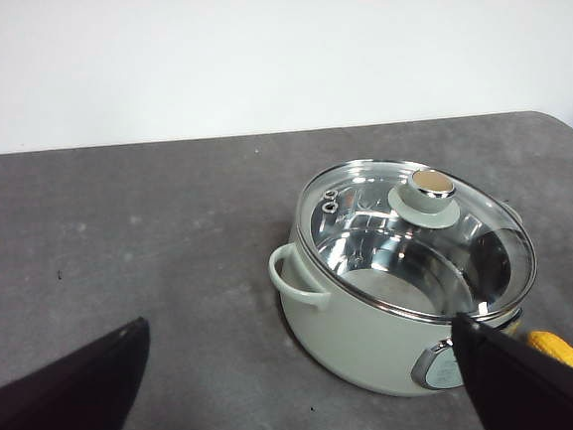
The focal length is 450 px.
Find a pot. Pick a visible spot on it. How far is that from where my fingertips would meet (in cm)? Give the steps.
Where the fingertips would meet: at (301, 330), depth: about 13.3 cm
Pot: at (372, 334), depth: about 39.2 cm
Forward = object depth - fingertip depth = 39.2 - 13.3 = 25.9 cm
Right of the fingertips: about 6.2 cm
Down from the fingertips: about 5.6 cm
Straight-line distance = sqrt(forward^2 + right^2 + down^2) = sqrt(25.9^2 + 6.2^2 + 5.6^2) = 27.2 cm
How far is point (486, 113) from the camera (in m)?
1.026
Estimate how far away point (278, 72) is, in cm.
77.4
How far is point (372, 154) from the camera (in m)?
0.827
